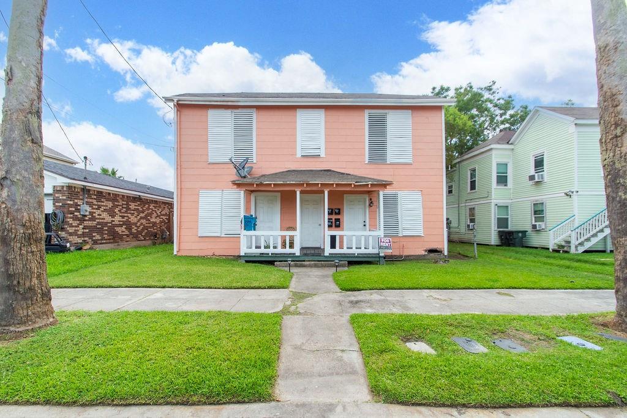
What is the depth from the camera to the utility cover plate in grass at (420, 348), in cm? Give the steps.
Edges: (405, 343), (435, 351)
Real span across the view ≈ 36.1 cm
Apparent span = √((435 - 405)² + (351 - 343)²) = 31 px
Focal length ≈ 270 px
Depth = focal length · real span / apparent span = 270 · 36.1 / 31 = 314.4 cm
